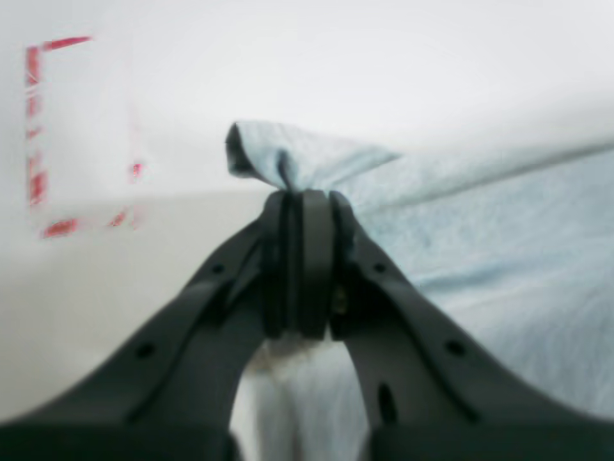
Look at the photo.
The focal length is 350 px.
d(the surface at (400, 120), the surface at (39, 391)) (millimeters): 287
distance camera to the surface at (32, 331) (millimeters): 229
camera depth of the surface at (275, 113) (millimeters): 234
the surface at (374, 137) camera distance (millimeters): 216
